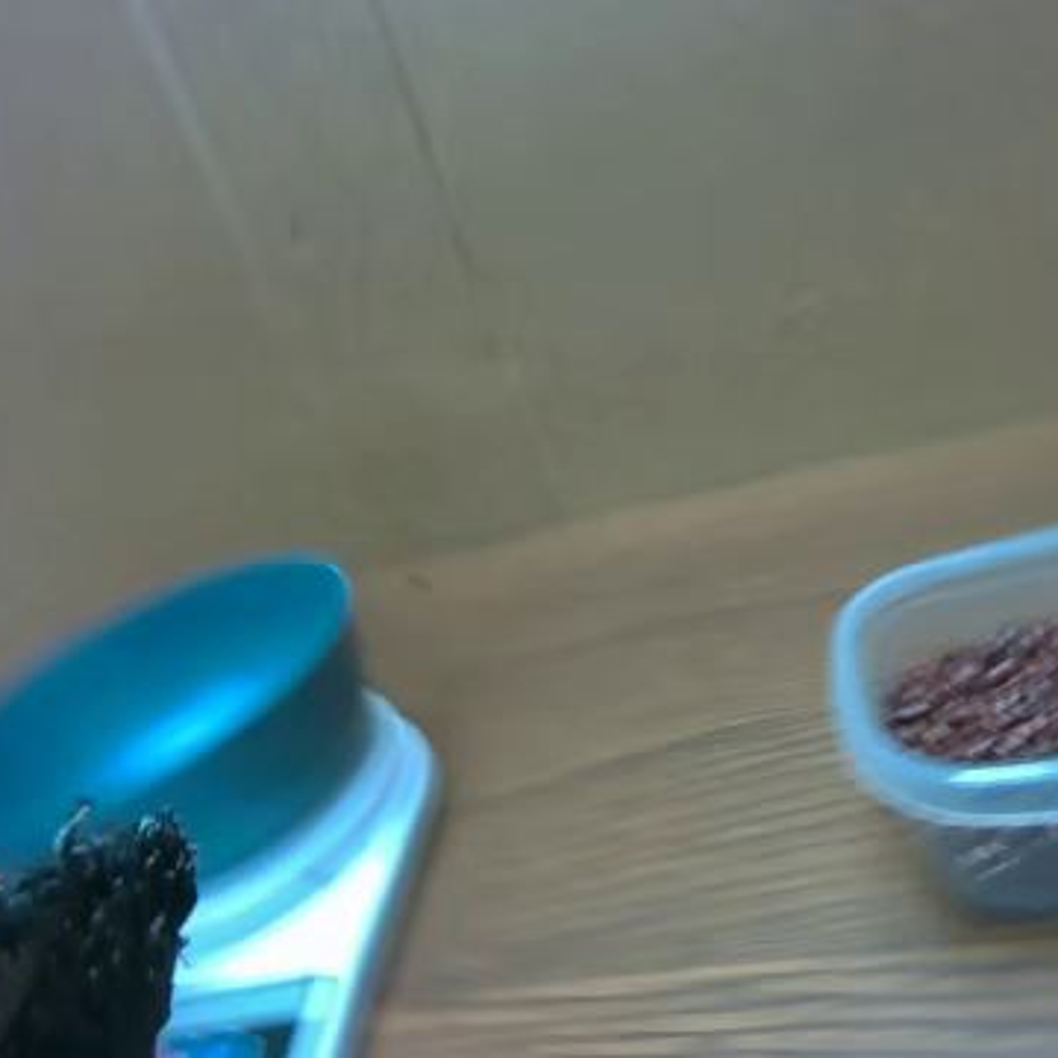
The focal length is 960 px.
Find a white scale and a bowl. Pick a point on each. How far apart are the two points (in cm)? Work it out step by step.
White scale: pixel (292, 921), depth ≈ 34.3 cm
Bowl: pixel (1024, 821), depth ≈ 24.1 cm
Gap in the image plane ≈ 23.5 cm
Depth gap = 34.3 − 24.1 = 10.2 cm
Total distance = √(gap in the image plane² + depth gap²) = √(23.5² + 10.2²) = 25.6 cm
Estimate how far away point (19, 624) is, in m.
0.73
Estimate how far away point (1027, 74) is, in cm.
51.2
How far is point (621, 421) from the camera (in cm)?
61.9
